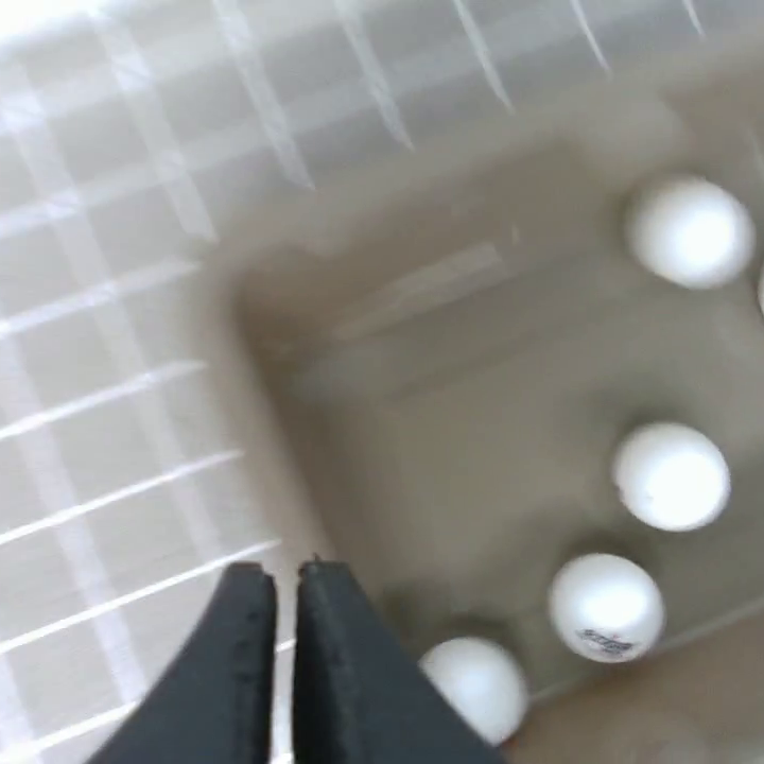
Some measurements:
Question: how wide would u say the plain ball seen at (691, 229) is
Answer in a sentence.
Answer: To fit around the plain ball seen at (691, 229), the fingers should spread 4.0cm.

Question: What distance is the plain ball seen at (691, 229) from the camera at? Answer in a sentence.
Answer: The plain ball seen at (691, 229) appears at a camera distance of 37.0cm.

